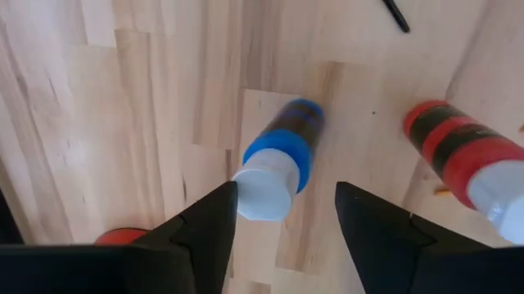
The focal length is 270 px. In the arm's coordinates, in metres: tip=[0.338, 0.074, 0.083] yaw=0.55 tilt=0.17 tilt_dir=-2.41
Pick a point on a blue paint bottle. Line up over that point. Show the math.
Blue paint bottle: at (277, 162)
Spot straight below the gripper: (288, 195)
Offset right in the picture ≈ -0.006 m
Offset up in the picture ≈ 0.014 m
Picture right, in the arm's axes = (cos(yaw), sin(yaw)) = (cos(0.55), sin(0.55)) = (0.853, 0.523)
Picture up, in the arm's axes = (-sin(yaw), cos(yaw)) = (-0.523, 0.853)
Move = offset right × picture right + offset up × picture up = -0.006 × (0.853, 0.523) + 0.014 × (-0.523, 0.853) = (-0.012, 0.009) m
New position = tip + move = (0.338, 0.074) + (-0.012, 0.009) = (0.326, 0.083) m
Distance to move = √((-0.012)² + 0.009²) = 0.015 m
Lined up before moving (within 0.02 m)? 0.015 < 0.02, so yes
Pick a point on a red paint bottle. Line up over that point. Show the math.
Red paint bottle: at (458, 162)
Spot straight below the gripper: (288, 195)
Offset right in the picture ≈ 0.076 m
Offset up in the picture ≈ 0.007 m
Picture right, in the arm's axes = (cos(yaw), sin(yaw)) = (cos(0.55), sin(0.55)) = (0.853, 0.523)
Picture up, in the arm's axes = (-sin(yaw), cos(yaw)) = (-0.523, 0.853)
Move = offset right × picture right + offset up × picture up = 0.076 × (0.853, 0.523) + 0.007 × (-0.523, 0.853) = (0.061, 0.046) m
New position = tip + move = (0.338, 0.074) + (0.061, 0.046) = (0.399, 0.120) m
Distance to move = √(0.061² + 0.046²) = 0.076 m
Lined up before moving (within 0.02 m)? 0.076 ≥ 0.02, so no
